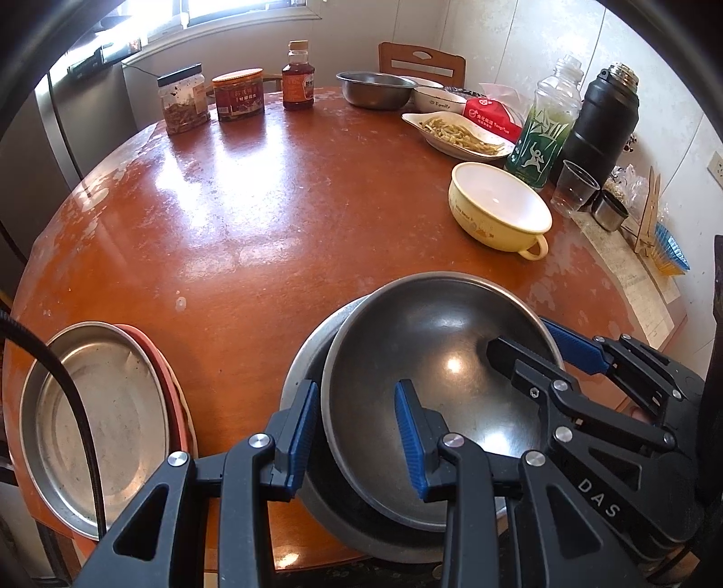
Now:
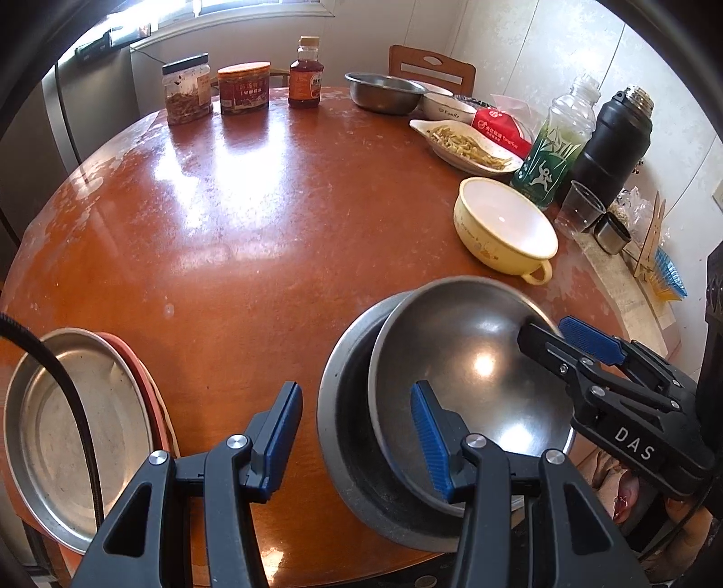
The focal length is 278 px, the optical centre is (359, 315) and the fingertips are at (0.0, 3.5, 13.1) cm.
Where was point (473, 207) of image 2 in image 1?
[467, 190]
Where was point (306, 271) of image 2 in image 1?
[310, 258]
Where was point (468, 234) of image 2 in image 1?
[463, 215]
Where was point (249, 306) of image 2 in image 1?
[257, 293]
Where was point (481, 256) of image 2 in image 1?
[476, 235]
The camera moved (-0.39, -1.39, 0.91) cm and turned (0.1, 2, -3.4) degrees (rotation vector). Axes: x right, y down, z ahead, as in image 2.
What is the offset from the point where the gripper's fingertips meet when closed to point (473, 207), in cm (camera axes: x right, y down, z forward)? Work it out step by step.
Same point in image 1: (467, 190)
Lens distortion: too large to triangulate
Depth by eye ≈ 25.0 cm
Right of the camera ≈ 11.6 cm
Down from the camera ≈ -11.0 cm
From the fingertips = (right, down, depth) − fingertips = (11.6, -11.0, 25.0) − (0.0, 3.5, 13.1) = (11.6, -14.5, 11.9) cm
Is that point where the fingertips would close? no
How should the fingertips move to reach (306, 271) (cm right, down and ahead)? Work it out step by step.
Same point in image 1: (310, 258)
Lens distortion: small
Corrected for the turn = (310, 258) rotated by (-0.1, -2, 3.4) degrees = (303, 255)
Parallax in y = 255 − 271 = -16 px
Pixels from centre = 255 − 315 = -60 px
Depth = (focal length × move down − pixels from centre × move ahead) / parallax = (278 × (-1.39) − (-60) × 0.91) / (-16) = (-386.42 − (-54.6)) / (-16) = -331.82 / (-16) = 20.7 cm
Right of the camera = (x − centre x) × depth / focal length = (306 − 359) × 20.7 / 278 = -3.9 cm
Down from the camera = (y − centre y) × depth / focal length = (271 − 315) × 20.7 / 278 = -3.3 cm
From the fingertips = (right, down, depth) − fingertips = (-3.9, -3.3, 20.7) − (0.0, 3.5, 13.1) = (-3.9, -6.8, 7.6) cm
Is that point where the fingertips would close? no
